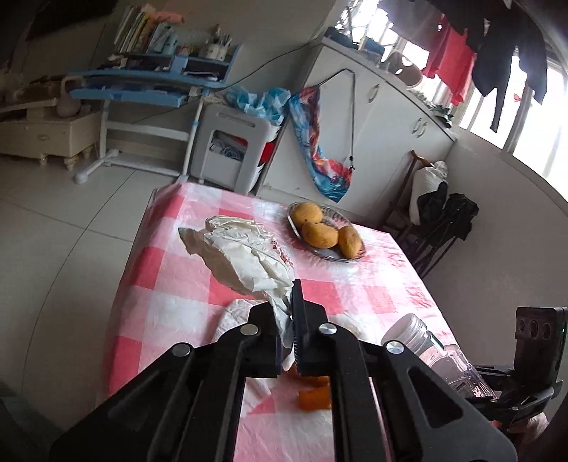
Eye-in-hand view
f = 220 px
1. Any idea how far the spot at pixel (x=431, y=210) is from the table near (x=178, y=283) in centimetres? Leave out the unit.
125.7
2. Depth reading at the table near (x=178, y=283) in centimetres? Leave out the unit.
20.2
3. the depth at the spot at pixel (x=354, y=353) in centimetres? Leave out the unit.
6.3
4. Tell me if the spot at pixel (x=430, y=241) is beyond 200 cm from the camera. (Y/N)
N.
